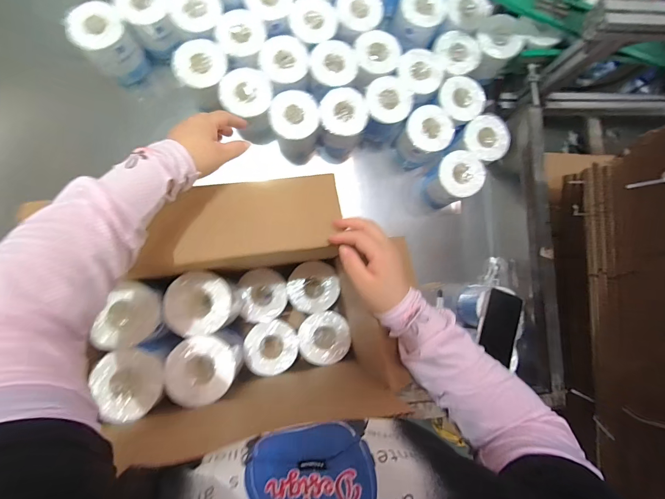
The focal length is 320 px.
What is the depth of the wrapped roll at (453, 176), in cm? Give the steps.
Edges: (420, 193), (485, 166)
True size ~ 16.5 cm
Size in the image = sqrt((485 - 420)**2 + (193 - 166)**2) = 70 px
Distance = focal length * true size / size in the image = 320 * 16.5 / 70 = 75.4 cm
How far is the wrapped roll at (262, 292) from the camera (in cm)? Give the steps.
Edges: (261, 268), (261, 322)
True size ~ 11.0 cm
Size in the image = 322 - 268 = 54 px
Distance = focal length * true size / size in the image = 320 * 11.0 / 54 = 65.2 cm
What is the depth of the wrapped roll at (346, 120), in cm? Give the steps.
Edges: (342, 87), (344, 161)
True size ~ 17.2 cm
Size in the image = sqrt((344 - 342)**2 + (161 - 87)**2) = 74 px
Distance = focal length * true size / size in the image = 320 * 17.2 / 74 = 74.4 cm
